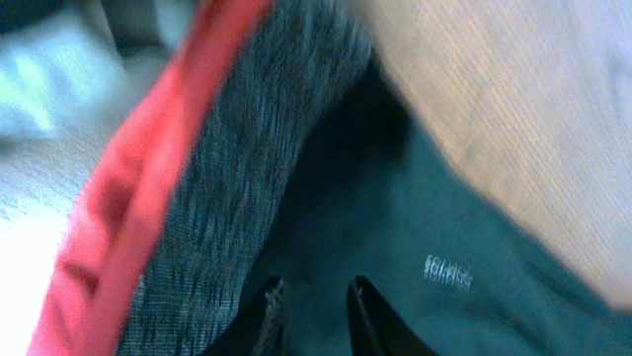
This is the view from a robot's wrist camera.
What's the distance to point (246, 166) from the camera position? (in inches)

5.7 in

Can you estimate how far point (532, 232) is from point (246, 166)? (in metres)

0.232 m

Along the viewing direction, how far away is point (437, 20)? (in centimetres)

19.1 cm

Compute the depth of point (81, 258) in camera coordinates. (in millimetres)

114 mm

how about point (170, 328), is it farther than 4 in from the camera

yes

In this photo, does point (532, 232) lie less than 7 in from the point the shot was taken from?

no

